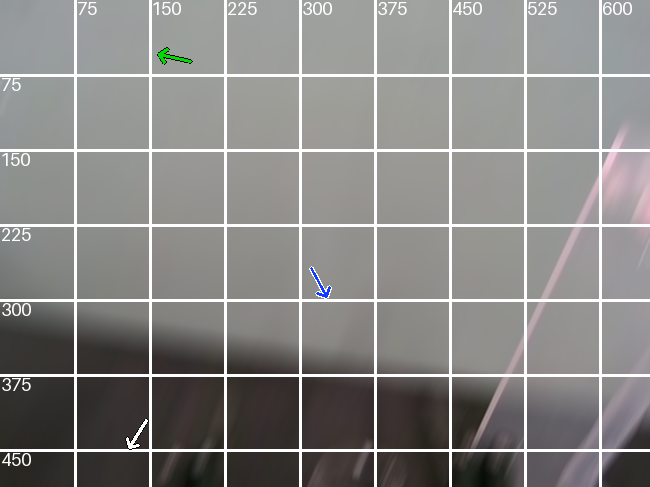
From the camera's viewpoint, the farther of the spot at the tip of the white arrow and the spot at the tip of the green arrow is the spot at the tip of the green arrow.
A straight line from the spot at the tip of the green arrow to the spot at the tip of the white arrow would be 383 mm long.
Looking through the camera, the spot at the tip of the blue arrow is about 614 mm away.
